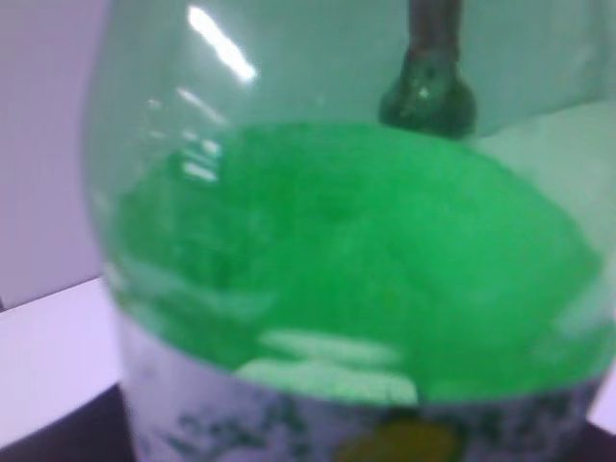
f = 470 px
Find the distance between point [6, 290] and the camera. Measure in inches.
Somewhere near 12.7in.

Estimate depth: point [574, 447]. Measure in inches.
That's 2.6in.

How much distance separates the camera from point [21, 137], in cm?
It's roughly 29.7cm from the lens.

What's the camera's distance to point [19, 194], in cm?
About 31.4cm from the camera.

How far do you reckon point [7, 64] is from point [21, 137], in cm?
About 4.4cm.

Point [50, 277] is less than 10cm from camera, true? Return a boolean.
false

